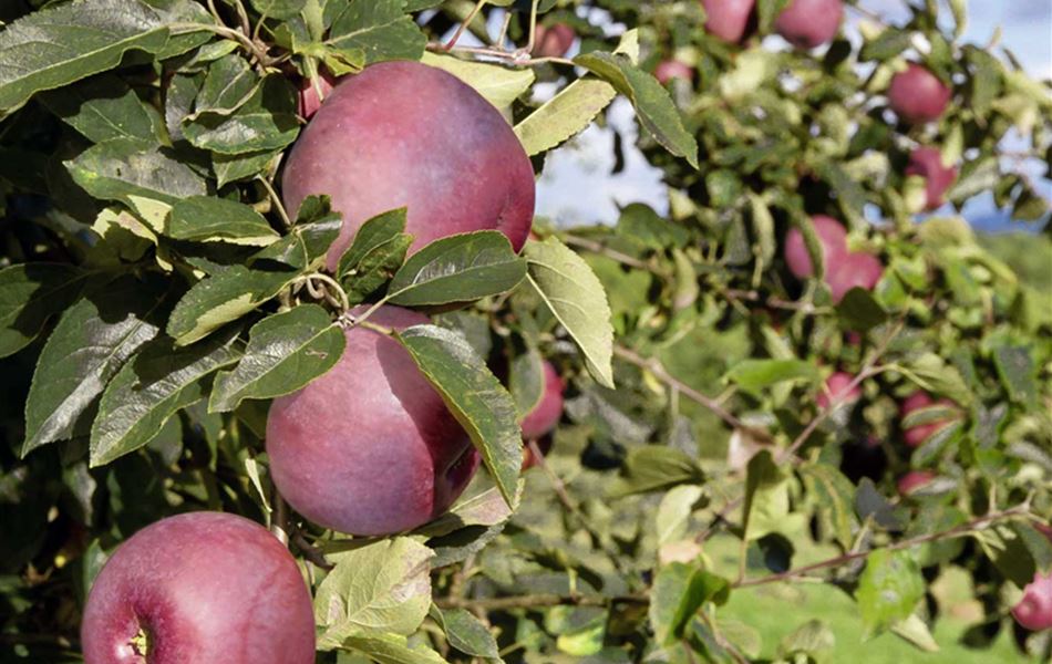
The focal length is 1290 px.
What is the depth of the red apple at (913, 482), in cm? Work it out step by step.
Edges: (897, 490), (932, 473)
Real size ≈ 6.6 cm
Size in the image = √((932 - 897)² + (490 - 473)²) = 39 px
Distance from the camera = focal length × real size / size in the image = 1290 × 6.6 / 39 = 218.3 cm
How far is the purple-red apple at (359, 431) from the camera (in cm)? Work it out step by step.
Edges: (306, 385), (435, 517)
Real size ≈ 10.6 cm
Size in the image = √((435 - 306)² + (517 - 385)²) = 185 px
Distance from the camera = focal length × real size / size in the image = 1290 × 10.6 / 185 = 73.9 cm
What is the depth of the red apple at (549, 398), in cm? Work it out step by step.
Edges: (553, 366), (527, 440)
Real size ≈ 11.3 cm
Size in the image = √((553 - 527)² + (440 - 366)²) = 78 px
Distance from the camera = focal length × real size / size in the image = 1290 × 11.3 / 78 = 186.9 cm
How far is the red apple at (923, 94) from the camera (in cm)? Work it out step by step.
Edges: (894, 74), (943, 114)
Real size ≈ 10.6 cm
Size in the image = √((943 - 894)² + (114 - 74)²) = 63 px
Distance from the camera = focal length × real size / size in the image = 1290 × 10.6 / 63 = 217.0 cm
